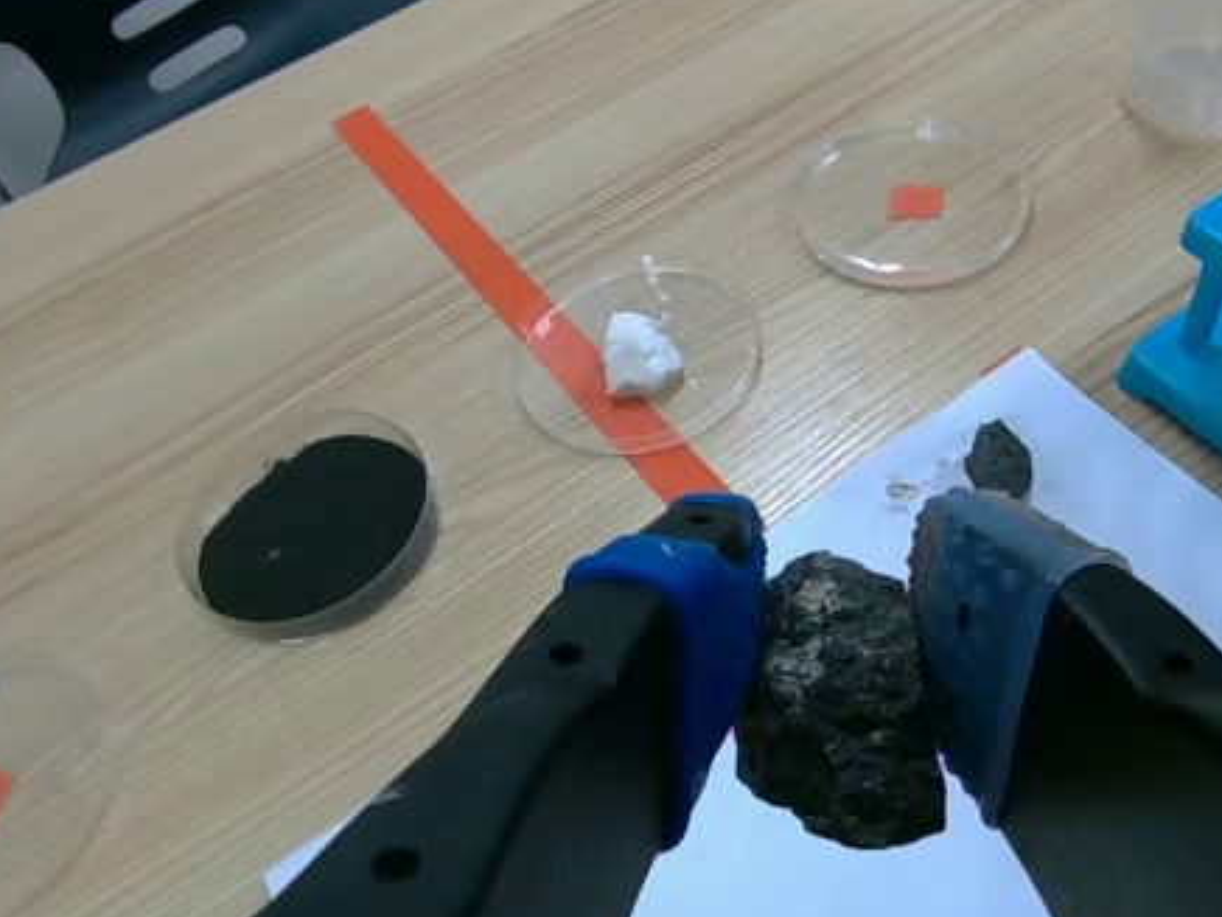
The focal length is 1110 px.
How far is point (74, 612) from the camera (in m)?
0.378
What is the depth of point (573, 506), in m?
0.376
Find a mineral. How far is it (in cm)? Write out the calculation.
Position in the image: (842, 705)
Endpoints: (842, 556), (842, 845)
Span in pixels = 845 - 556 = 289 px
Physical span ~ 3.8 cm
Distance = focal length * physical span / span in pixels = 1110 * 3.8 / 289 = 14.6 cm
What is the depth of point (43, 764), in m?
0.346
